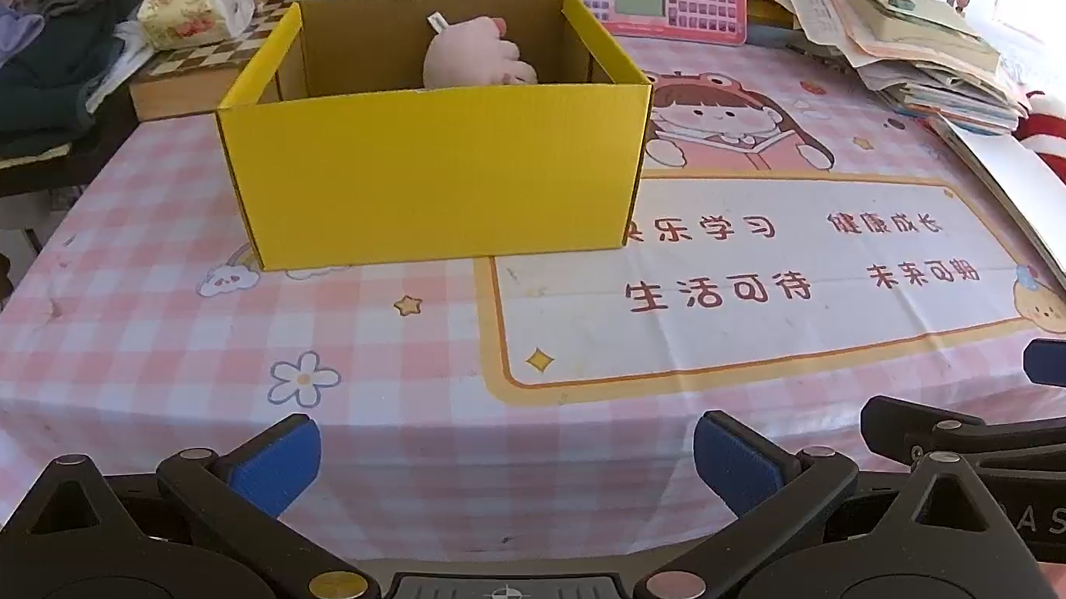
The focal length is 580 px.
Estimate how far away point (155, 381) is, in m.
0.286
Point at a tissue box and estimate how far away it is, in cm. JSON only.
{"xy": [196, 5], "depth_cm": 50.4}
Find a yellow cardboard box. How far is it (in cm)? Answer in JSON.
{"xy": [431, 171], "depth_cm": 31.8}
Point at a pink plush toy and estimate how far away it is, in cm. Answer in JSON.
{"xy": [479, 55], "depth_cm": 42.1}
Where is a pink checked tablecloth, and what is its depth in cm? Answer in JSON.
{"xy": [146, 310], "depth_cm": 32.5}
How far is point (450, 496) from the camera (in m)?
0.296
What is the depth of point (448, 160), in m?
0.315
